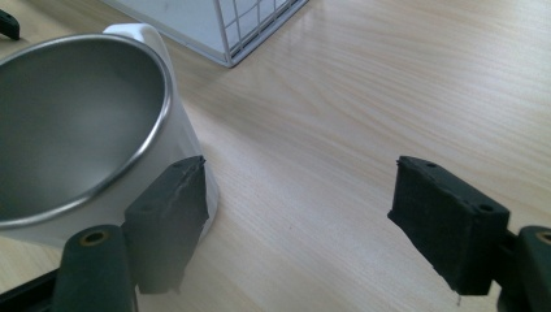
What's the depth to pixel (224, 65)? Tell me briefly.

From the lens, pixel (224, 65) is about 25.2 cm away.

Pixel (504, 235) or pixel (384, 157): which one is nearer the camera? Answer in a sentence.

Of pixel (384, 157) and pixel (504, 235), the one nearer the lens is pixel (504, 235).

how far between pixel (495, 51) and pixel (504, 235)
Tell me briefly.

The straight-line distance between pixel (495, 51) and pixel (504, 235) is 25.6 cm.

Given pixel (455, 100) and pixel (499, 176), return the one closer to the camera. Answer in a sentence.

Of pixel (455, 100) and pixel (499, 176), the camera is closer to pixel (499, 176).

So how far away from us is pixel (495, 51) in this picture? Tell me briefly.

Judging by eye, pixel (495, 51) is 24.9 cm from the camera.

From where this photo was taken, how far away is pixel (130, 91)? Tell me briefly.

Pixel (130, 91) lies at roughly 14.0 cm from the camera.

